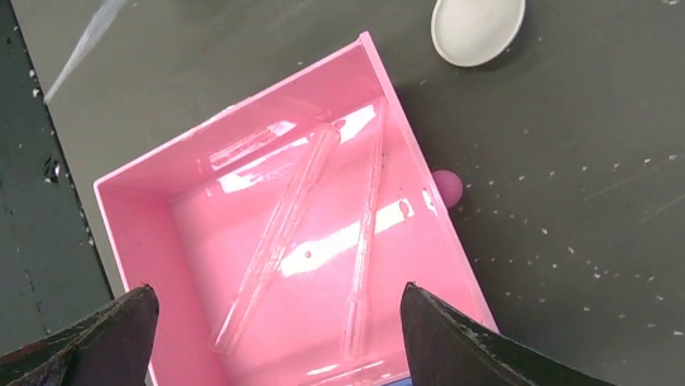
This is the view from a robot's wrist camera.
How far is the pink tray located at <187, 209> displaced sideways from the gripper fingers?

About 6.4 centimeters to the left, I think.

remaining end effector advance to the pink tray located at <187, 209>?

Close to 14.4 centimeters.

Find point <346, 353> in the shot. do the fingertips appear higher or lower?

In the shot, the fingertips appear higher than point <346, 353>.

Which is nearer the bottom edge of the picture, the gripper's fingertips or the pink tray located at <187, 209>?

The gripper's fingertips are nearer the bottom of the picture than the pink tray located at <187, 209>.

